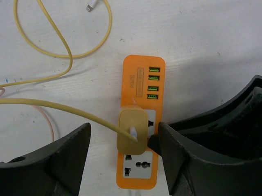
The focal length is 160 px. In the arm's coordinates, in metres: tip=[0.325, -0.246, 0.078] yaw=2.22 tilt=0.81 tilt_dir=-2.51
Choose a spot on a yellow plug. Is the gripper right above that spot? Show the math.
Yellow plug: at (133, 128)
Going straight down, the gripper lands at: (125, 124)
Gap right in the image ≈ 0.008 m
Gap up in the image ≈ -0.002 m
Image right, in the arm's axes = (cos(yaw), sin(yaw)) = (cos(2.22), sin(2.22)) = (-0.605, 0.797)
Image up, in the arm's axes = (-sin(yaw), cos(yaw)) = (-0.797, -0.605)
Move = gap right * image right + gap up * image up = 0.008 * (-0.605, 0.797) + (-0.002) * (-0.797, -0.605) = (-0.003, 0.008) m
New position = tip + move = (0.325, -0.246) + (-0.003, 0.008) = (0.322, -0.238) m
Length of the move = sqrt((-0.003)^2 + 0.008^2) = 0.009 m
Lined up (within 0.02 m)? 0.009 < 0.02, so yes
